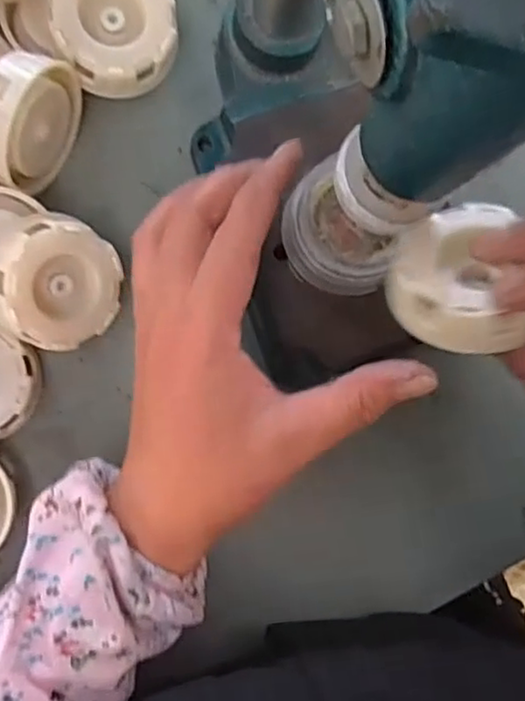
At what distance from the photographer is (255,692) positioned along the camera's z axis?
9.66 inches

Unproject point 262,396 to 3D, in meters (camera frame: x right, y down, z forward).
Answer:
(0.000, 0.018, 0.259)

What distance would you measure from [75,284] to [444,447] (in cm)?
21.4

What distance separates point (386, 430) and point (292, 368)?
0.212 ft

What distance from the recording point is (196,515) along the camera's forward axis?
0.26m

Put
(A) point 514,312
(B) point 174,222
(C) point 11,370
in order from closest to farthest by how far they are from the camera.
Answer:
(A) point 514,312 → (B) point 174,222 → (C) point 11,370

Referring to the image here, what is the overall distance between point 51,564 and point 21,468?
3.40 inches

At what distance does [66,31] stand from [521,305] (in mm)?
241

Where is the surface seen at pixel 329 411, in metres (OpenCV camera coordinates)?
(0.026, 0.024, 0.258)

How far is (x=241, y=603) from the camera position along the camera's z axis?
0.34 m

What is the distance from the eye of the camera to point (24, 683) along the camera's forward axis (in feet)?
0.80

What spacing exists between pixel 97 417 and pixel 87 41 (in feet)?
0.60

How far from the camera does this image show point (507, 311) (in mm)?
249

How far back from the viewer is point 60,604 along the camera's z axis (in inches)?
10.00

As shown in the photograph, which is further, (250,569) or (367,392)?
(250,569)

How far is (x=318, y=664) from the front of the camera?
0.848ft

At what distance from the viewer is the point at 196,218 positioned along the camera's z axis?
28.0 centimetres

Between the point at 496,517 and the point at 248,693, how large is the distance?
189mm

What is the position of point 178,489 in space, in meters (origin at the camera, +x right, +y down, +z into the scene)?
(-0.032, 0.054, 0.254)

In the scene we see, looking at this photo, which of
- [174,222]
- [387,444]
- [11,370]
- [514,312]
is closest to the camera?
[514,312]

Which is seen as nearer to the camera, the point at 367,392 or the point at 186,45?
the point at 367,392

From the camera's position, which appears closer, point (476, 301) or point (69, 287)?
point (476, 301)

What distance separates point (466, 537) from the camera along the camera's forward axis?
368 millimetres
